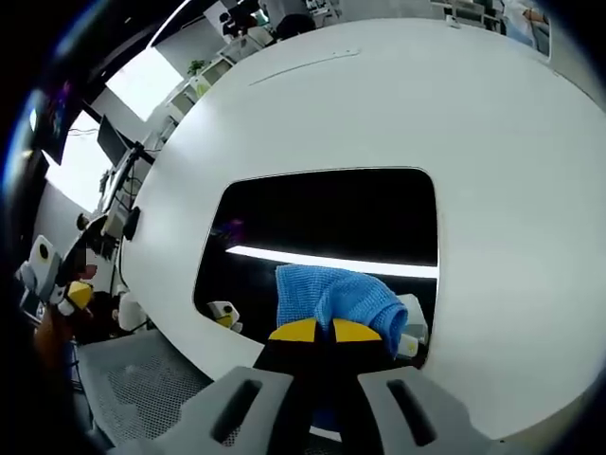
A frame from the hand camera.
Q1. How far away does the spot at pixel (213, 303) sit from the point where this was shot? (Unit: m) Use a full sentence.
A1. The distance from the camera to the spot at pixel (213, 303) is 0.179 m.

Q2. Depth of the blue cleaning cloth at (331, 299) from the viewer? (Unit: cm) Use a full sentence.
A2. In camera coordinates, the blue cleaning cloth at (331, 299) has a depth of 11.5 cm.

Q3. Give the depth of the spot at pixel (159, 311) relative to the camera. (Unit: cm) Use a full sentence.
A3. Looking through the camera, the spot at pixel (159, 311) is about 21.9 cm away.

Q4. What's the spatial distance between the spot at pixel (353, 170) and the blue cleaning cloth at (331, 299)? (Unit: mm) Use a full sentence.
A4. Measured in 3D, the distance from the spot at pixel (353, 170) to the blue cleaning cloth at (331, 299) is 115 mm.

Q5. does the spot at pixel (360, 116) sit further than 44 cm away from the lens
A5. no

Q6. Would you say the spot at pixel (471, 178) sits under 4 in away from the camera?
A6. no

